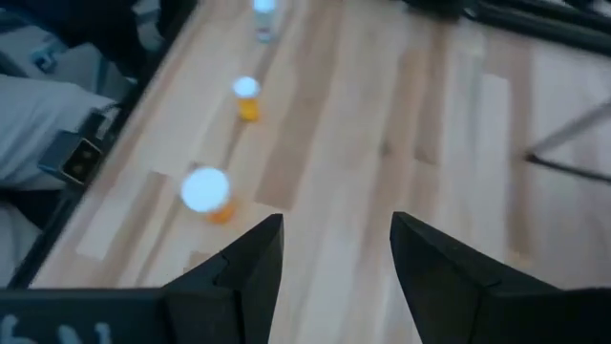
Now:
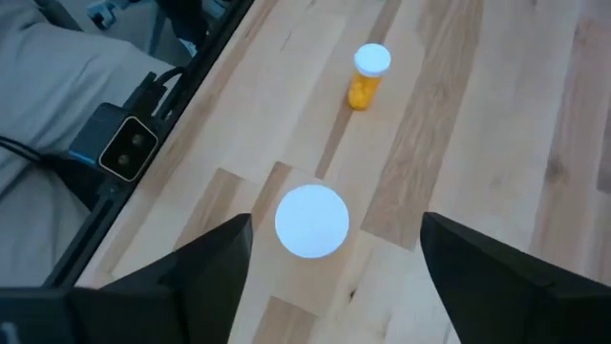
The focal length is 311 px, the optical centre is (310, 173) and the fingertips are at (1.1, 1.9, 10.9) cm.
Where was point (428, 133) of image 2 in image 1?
[299, 133]
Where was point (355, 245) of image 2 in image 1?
[251, 211]
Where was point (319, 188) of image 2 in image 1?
[211, 171]
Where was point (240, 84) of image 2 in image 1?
[163, 110]
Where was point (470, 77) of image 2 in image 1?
[329, 94]
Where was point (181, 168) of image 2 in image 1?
[123, 173]
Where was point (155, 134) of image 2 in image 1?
[100, 150]
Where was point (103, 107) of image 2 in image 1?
[61, 133]
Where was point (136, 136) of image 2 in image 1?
[86, 151]
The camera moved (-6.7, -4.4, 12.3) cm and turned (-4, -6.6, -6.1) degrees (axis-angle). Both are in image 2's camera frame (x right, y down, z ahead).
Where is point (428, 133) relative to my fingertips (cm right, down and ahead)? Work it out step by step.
Match in image 1: (299, 133)
Lens distortion: small
Without the rotation = (299, 133) rotated by (4, 6.6, 6.1) degrees = (340, 111)
Disparity in x = 340 - 428 = -88 px
Pixels from centre = 340 - 310 = 30 px
Depth = (focal length * move right - pixels from centre * move ahead) / disparity = (311 * (-6.7) - 30 * 12.3) / (-88) = (-2083.7 - 369) / (-88) = -2452.7 / (-88) = 27.9 cm
Right of the camera = (x - centre x) * depth / focal length = (428 - 310) * 27.9 / 311 = 10.6 cm
Down from the camera = (y - centre y) * depth / focal length = (133 - 173) * 27.9 / 311 = -3.6 cm
Offset = (right, down, depth) - fingertips = (10.6, -3.6, 27.9) - (1.1, 1.9, 10.9) = (9.5, -5.5, 17.0) cm
Would the fingertips close on that exact spot? no
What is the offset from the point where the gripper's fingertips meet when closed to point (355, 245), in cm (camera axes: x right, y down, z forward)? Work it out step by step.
Match in image 1: (251, 211)
Lens distortion: small
Without the rotation = (251, 211) rotated by (4, 6.6, 6.1) degrees = (285, 184)
Disparity in x = 285 - 355 = -70 px
Pixels from centre = 285 - 310 = -25 px
Depth = (focal length * move right - pixels from centre * move ahead) / disparity = (311 * (-6.7) - (-25) * 12.3) / (-70) = (-2083.7 - (-307.5)) / (-70) = -1776.2 / (-70) = 25.4 cm
Right of the camera = (x - centre x) * depth / focal length = (355 - 310) * 25.4 / 311 = 3.7 cm
Down from the camera = (y - centre y) * depth / focal length = (245 - 173) * 25.4 / 311 = 5.9 cm
Offset = (right, down, depth) - fingertips = (3.7, 5.9, 25.4) - (1.1, 1.9, 10.9) = (2.6, 4.0, 14.5) cm
Would the fingertips close on that exact spot? no
